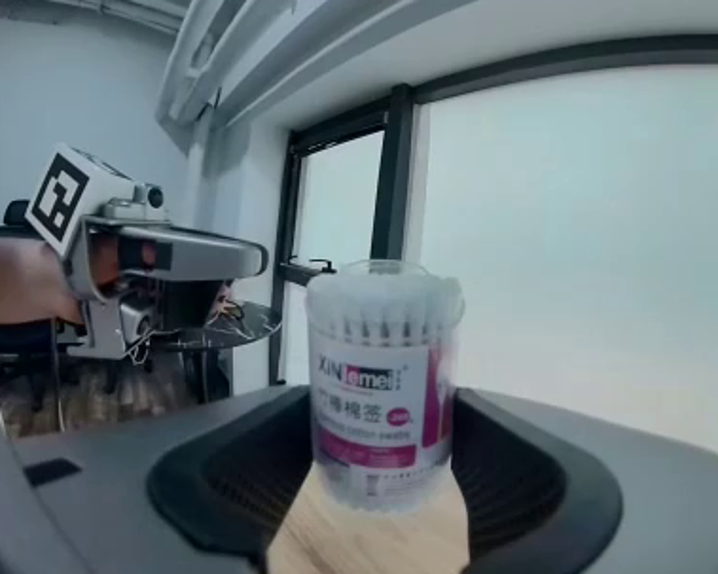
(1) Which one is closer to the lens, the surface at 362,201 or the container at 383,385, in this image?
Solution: the container at 383,385
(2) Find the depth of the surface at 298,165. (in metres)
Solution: 1.717m
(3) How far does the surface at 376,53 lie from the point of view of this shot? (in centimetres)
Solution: 79.7cm
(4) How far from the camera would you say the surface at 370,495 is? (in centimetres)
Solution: 8.6cm
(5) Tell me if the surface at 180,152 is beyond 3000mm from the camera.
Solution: no
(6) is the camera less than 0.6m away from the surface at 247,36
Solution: no
